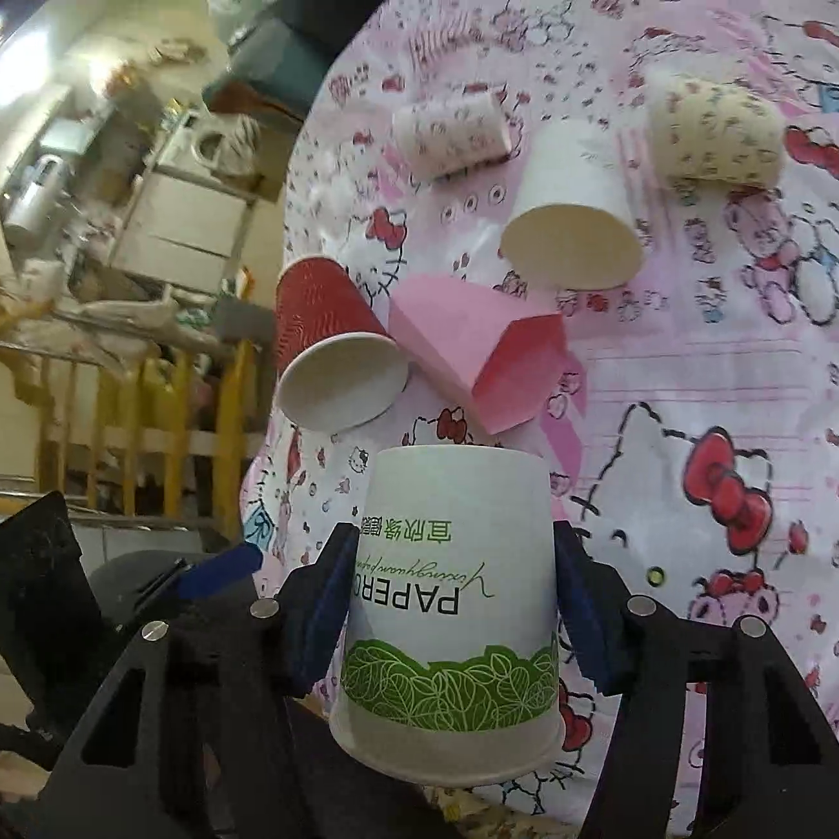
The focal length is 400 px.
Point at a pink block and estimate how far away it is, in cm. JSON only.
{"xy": [492, 350], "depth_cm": 16.8}
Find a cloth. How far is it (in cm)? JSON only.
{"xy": [789, 356], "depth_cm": 13.6}
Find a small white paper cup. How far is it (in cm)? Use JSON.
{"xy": [570, 234], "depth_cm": 16.1}
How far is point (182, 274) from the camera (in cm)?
191.6
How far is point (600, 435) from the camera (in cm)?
19.4
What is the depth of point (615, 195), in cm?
14.9
